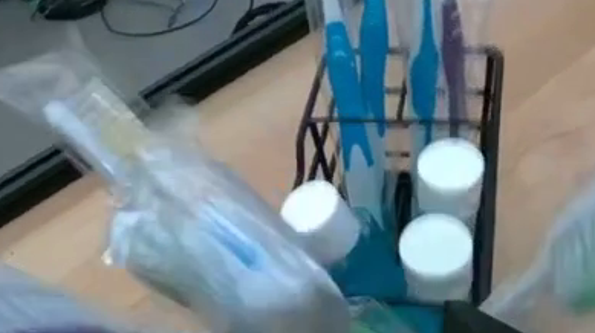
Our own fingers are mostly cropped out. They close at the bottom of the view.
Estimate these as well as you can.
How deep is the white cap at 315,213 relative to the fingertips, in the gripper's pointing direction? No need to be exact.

About 6 cm along the axis.

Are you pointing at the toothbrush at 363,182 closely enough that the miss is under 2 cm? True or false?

True.

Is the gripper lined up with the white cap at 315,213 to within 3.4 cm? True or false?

True.

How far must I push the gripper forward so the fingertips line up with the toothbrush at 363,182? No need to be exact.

Around 10 cm to go.

